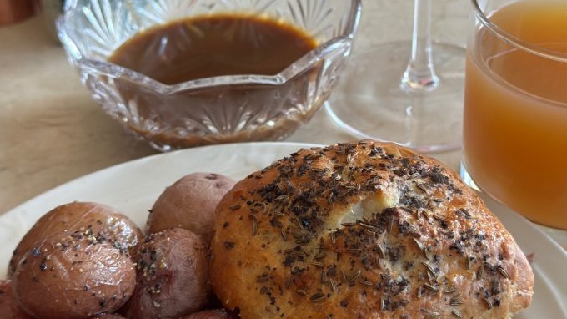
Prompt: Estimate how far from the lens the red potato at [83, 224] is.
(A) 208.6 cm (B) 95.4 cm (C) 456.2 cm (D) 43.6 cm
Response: D

